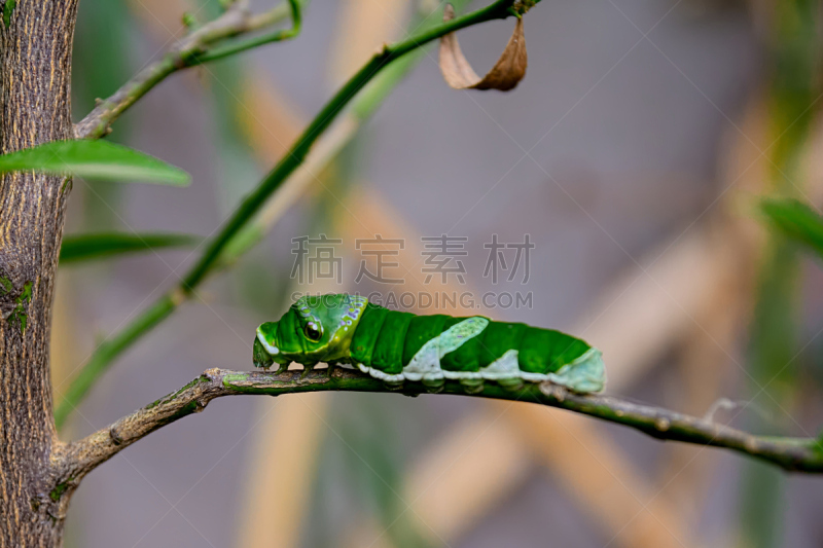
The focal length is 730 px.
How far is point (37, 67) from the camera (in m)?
0.065
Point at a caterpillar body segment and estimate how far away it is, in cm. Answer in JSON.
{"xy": [424, 346], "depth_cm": 9.4}
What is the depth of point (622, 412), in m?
0.063
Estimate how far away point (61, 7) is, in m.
0.065
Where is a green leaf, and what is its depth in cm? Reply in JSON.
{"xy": [118, 245], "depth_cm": 9.2}
